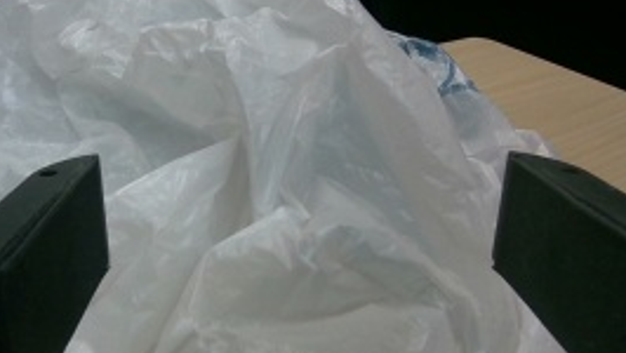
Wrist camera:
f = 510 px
Depth estimate for the white plastic bag at x=255, y=180, please. Give it in centimeters. Digits only.
Answer: 15.6
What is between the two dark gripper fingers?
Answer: a crumpled white plastic bag
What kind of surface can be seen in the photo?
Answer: A light brown, wood-like surface is visible, with a dark background beyond it.
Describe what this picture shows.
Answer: A crumpled, translucent white plastic bag fills most of the view, with two dark gripper fingers at the left and right edges and part of a light wooden surface behind it.
Say how far point x=311, y=288 is from the white plastic bag at x=255, y=180. Give it in centimeters. Digits only.
Answer: 3.6
